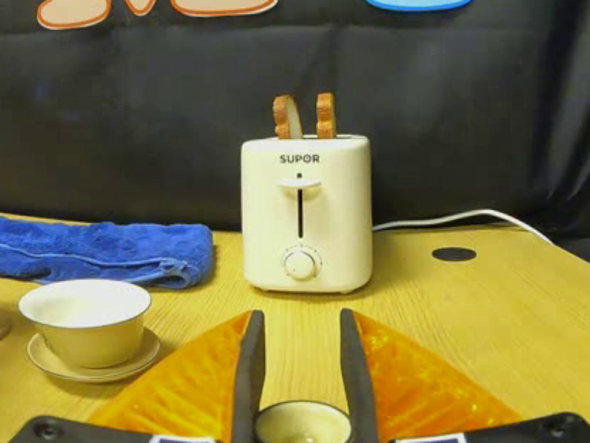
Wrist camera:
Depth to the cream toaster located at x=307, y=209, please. Looks like 42.2 cm.
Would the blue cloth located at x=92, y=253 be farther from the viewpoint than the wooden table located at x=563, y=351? yes
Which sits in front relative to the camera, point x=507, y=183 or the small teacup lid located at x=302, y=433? The small teacup lid located at x=302, y=433, by the look of it.
